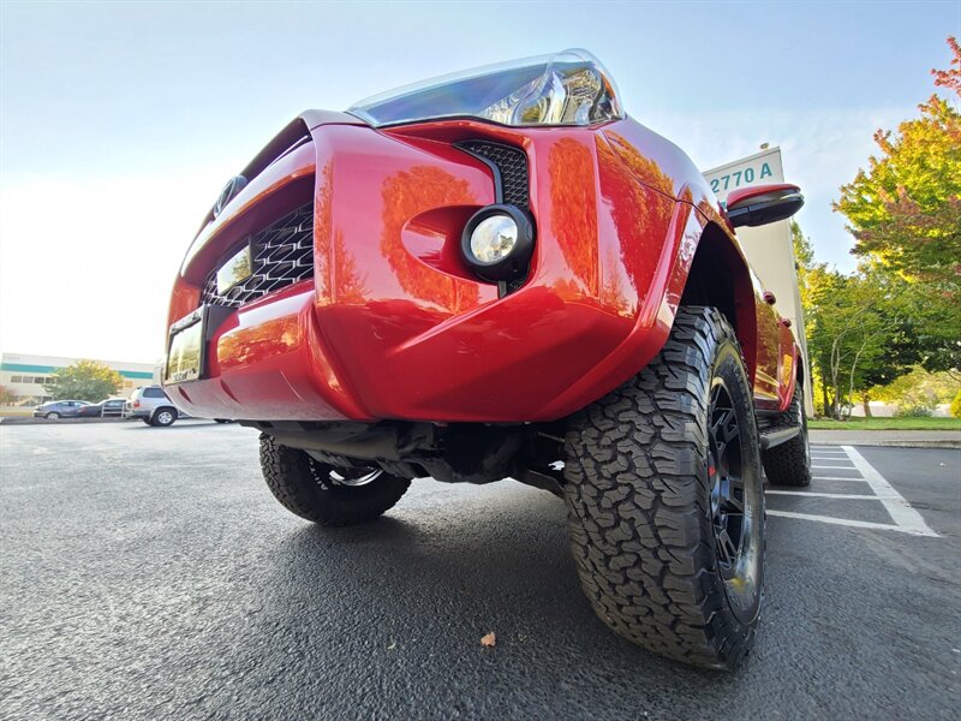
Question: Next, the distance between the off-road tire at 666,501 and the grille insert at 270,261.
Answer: 1.17 m

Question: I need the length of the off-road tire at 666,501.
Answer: 0.82 m

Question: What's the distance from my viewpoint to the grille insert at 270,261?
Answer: 1.53 m

